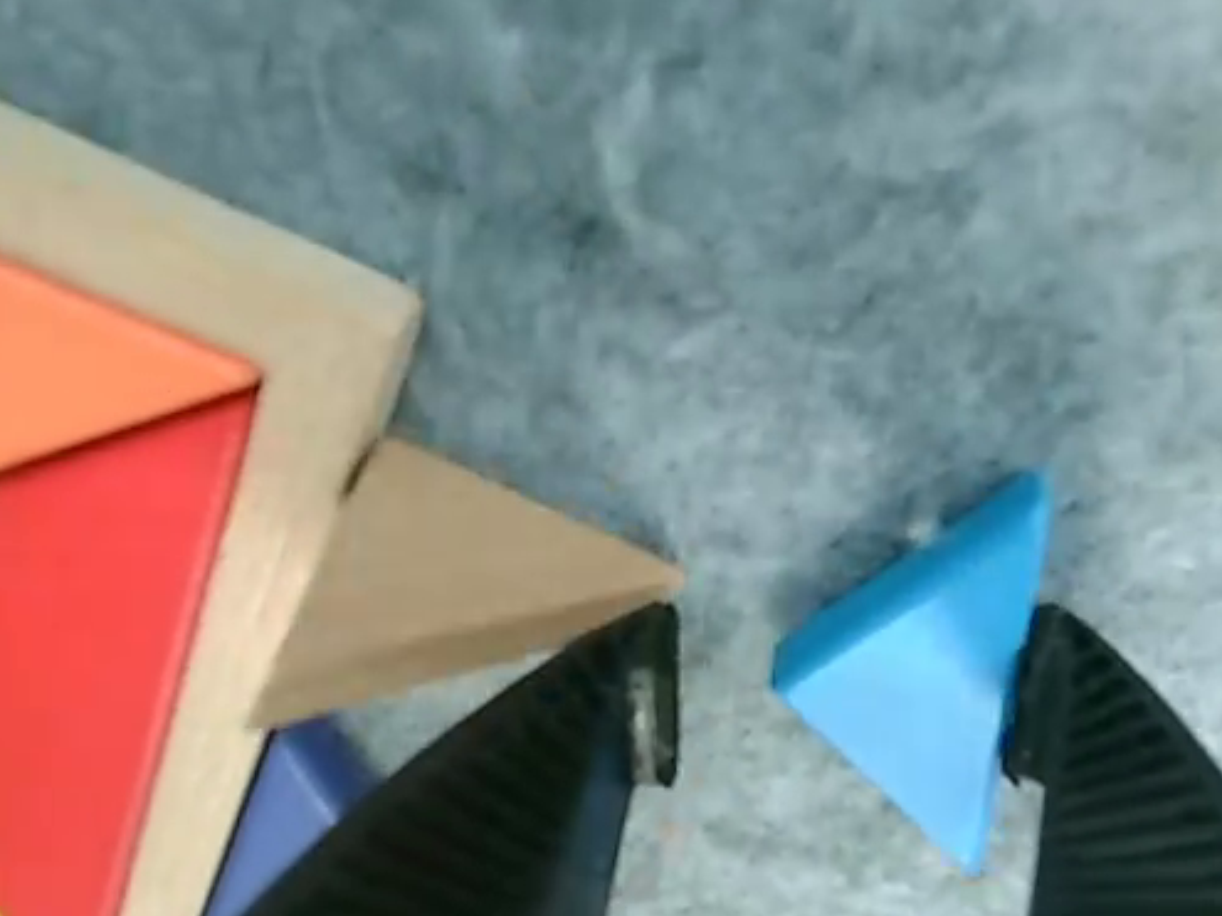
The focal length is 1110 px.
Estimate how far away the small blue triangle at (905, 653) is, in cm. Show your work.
Real size ≈ 2.3 cm
Edges: (791, 630), (1014, 675)
Size in pixels = sqrt((1014 - 791)^2 + (675 - 630)^2) = 227 px
Depth = focal length * real size / size in pixels = 1110 * 2.3 / 227 = 11.2 cm
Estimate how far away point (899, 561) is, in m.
0.113
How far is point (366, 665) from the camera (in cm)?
10.6
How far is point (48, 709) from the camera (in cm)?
11.9
